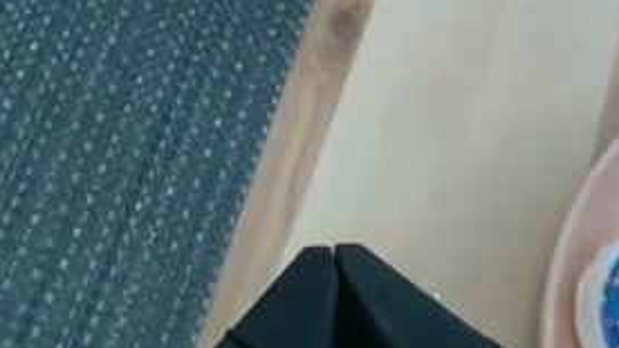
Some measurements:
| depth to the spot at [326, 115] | 23.9 centimetres |
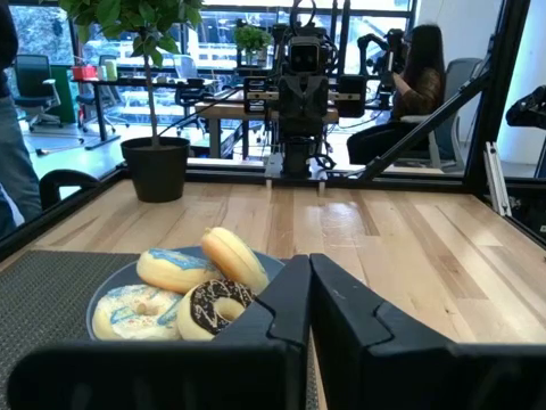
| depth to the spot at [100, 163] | 350.9 centimetres |
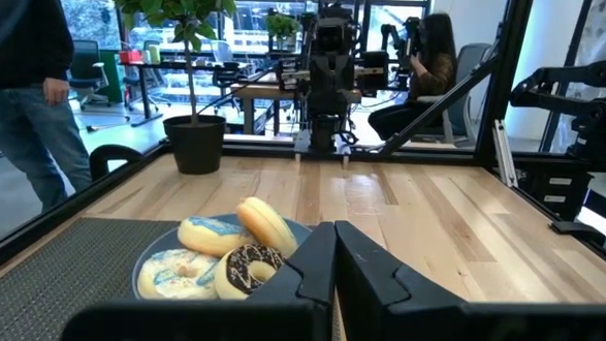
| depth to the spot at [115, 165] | 70.0 centimetres |
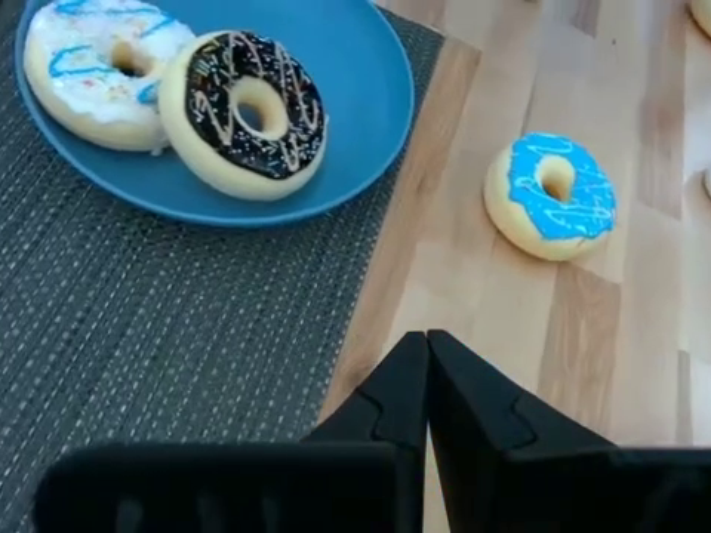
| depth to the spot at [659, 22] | 42.5 centimetres |
